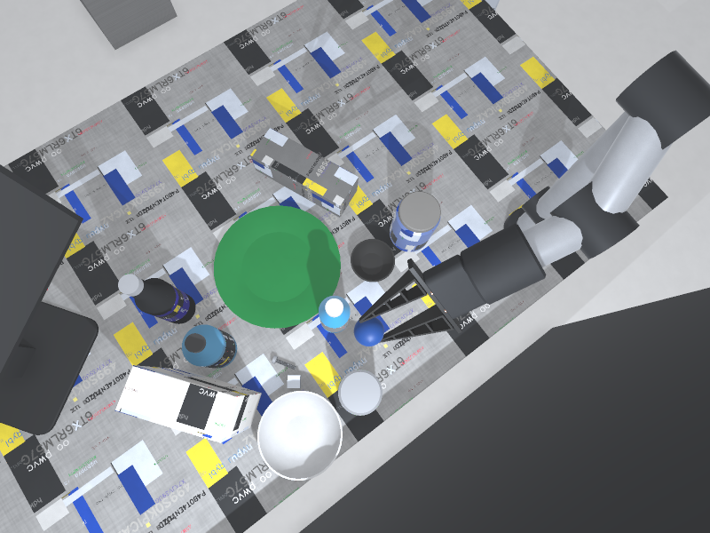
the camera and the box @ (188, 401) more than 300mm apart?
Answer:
Yes.
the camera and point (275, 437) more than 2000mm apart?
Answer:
No.
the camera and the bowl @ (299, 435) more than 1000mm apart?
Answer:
No.
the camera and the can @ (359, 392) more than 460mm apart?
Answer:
Yes.
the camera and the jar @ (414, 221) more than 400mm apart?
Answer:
Yes.
